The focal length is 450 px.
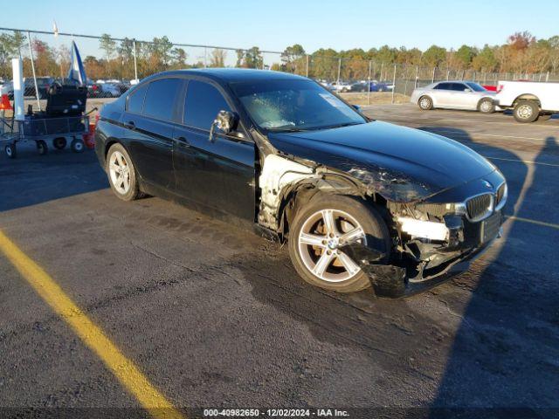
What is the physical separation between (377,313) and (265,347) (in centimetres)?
91

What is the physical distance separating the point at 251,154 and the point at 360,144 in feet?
3.13

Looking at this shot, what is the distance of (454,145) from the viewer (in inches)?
166

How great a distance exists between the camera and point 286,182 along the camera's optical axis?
3.77 meters

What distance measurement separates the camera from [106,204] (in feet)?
19.3

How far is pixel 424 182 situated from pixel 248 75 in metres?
2.40

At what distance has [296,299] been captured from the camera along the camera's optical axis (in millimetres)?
3451

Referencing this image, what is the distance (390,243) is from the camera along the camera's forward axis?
3242mm

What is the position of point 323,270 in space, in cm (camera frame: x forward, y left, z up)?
(355, -35, -48)

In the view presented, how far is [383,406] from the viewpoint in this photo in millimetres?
2367

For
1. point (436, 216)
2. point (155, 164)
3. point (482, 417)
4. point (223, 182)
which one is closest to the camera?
point (482, 417)

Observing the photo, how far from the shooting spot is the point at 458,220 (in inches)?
126

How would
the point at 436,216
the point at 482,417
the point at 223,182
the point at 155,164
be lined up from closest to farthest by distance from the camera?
1. the point at 482,417
2. the point at 436,216
3. the point at 223,182
4. the point at 155,164

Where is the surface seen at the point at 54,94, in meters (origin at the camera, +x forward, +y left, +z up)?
(9.15, 4.58, 2.34)

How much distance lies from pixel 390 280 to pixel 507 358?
2.72 ft

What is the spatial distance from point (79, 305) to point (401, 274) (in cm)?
235

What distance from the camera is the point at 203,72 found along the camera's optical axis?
475cm

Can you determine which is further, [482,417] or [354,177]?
[354,177]

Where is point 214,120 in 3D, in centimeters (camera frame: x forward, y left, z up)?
(433, 63, 85)

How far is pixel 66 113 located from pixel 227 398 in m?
8.81

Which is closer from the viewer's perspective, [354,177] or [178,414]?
[178,414]

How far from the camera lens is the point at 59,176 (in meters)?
7.38

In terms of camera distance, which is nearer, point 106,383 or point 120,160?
point 106,383
